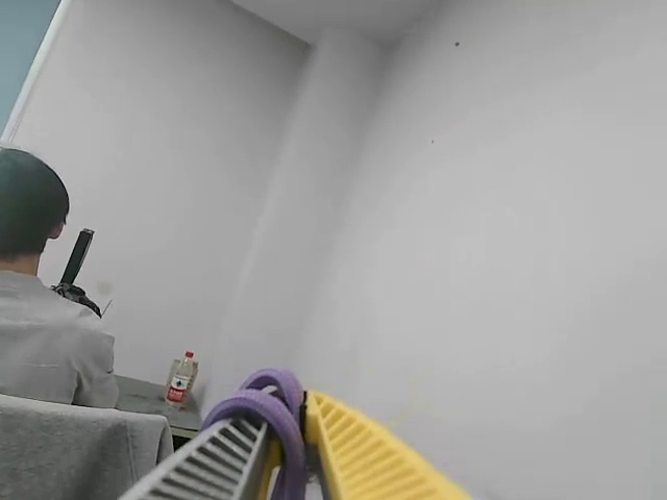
The camera sees the spot at (23, 461) at a depth of 576 mm.
Looking through the camera, the spot at (156, 458) is about 649 mm away.
The real-world distance between the spot at (156, 458) and the spot at (23, 461) is approximately 159 mm.
